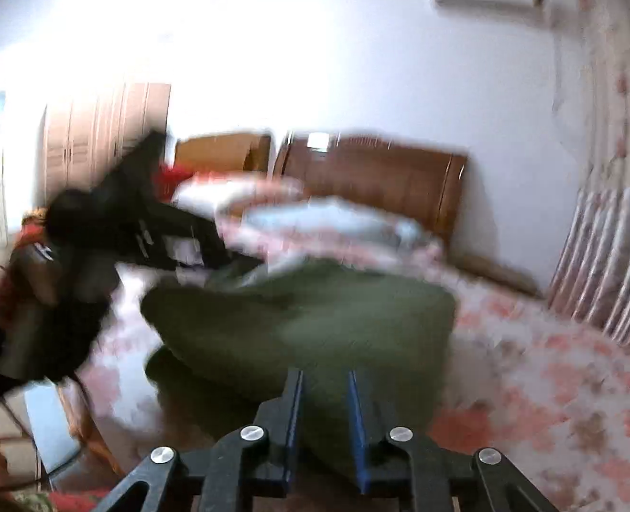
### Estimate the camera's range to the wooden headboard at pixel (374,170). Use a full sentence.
The wooden headboard at pixel (374,170) has a depth from the camera of 1.93 m.

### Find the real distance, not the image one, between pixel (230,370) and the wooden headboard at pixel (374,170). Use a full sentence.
The distance separating pixel (230,370) and the wooden headboard at pixel (374,170) is roughly 1.94 m.

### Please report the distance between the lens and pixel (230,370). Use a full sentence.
Pixel (230,370) is at a depth of 0.17 m.

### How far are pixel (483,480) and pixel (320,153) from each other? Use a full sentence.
The direct distance between pixel (483,480) and pixel (320,153) works out to 2.30 m.

